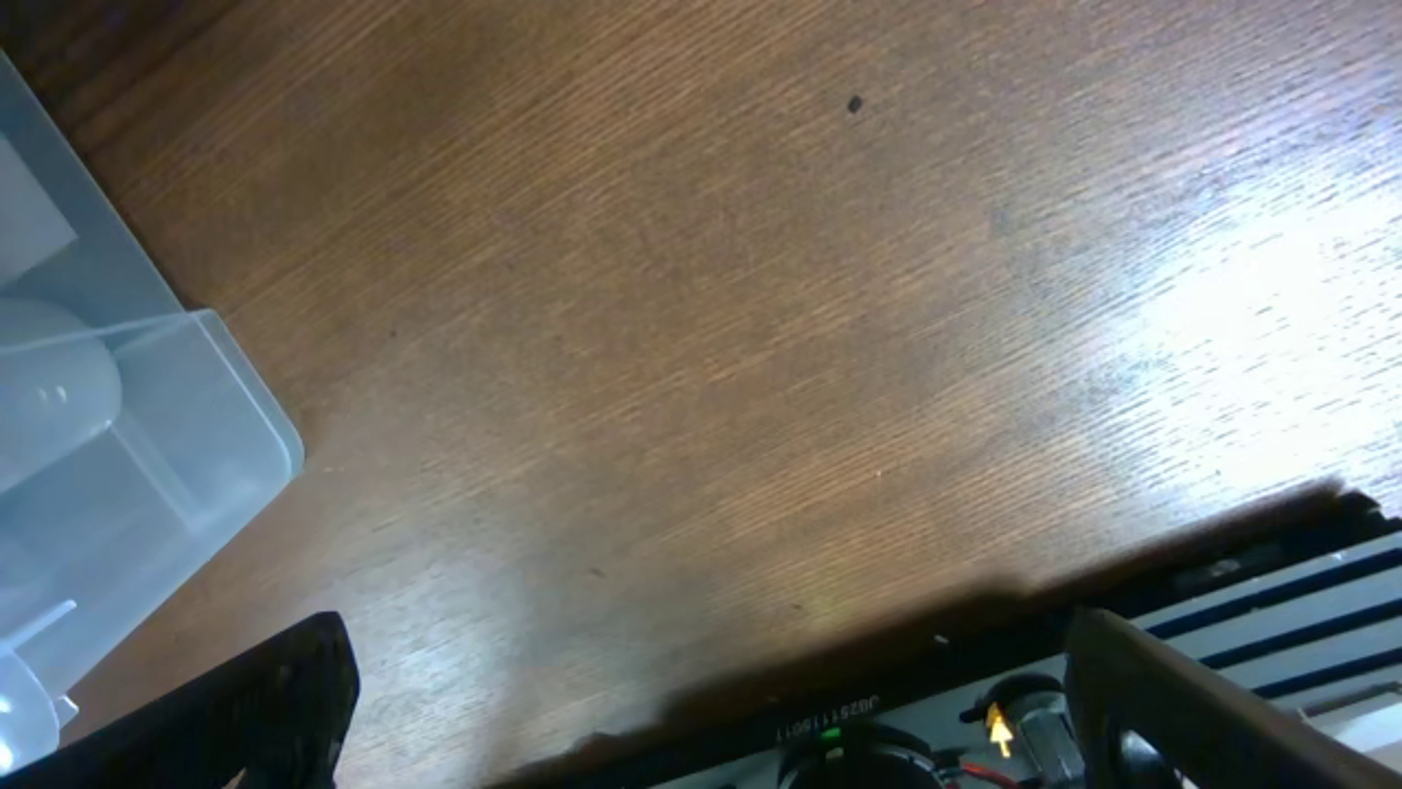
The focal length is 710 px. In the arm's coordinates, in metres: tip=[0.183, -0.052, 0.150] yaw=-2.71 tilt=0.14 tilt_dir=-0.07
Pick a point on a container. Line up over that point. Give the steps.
Container: at (147, 437)
Where the gripper would land: (755, 329)
Gap right in the picture: about -0.251 m
Gap up in the picture: about -0.056 m
Picture right, in the arm's axes = (cos(yaw), sin(yaw)) = (cos(-2.71), sin(-2.71)) = (-0.908, -0.418)
Picture up, in the arm's axes = (-sin(yaw), cos(yaw)) = (0.418, -0.908)
Move = gap right * picture right + gap up * picture up = -0.251 * (-0.908, -0.418) + (-0.056) * (0.418, -0.908) = (0.205, 0.156) m
Target = tip + move = (0.183, -0.052) + (0.205, 0.156) = (0.388, 0.104) m
Distance to move = sqrt(0.205^2 + 0.156^2) = 0.258 m
Lined up already (within 0.02 m)? 0.258 >= 0.02, so no
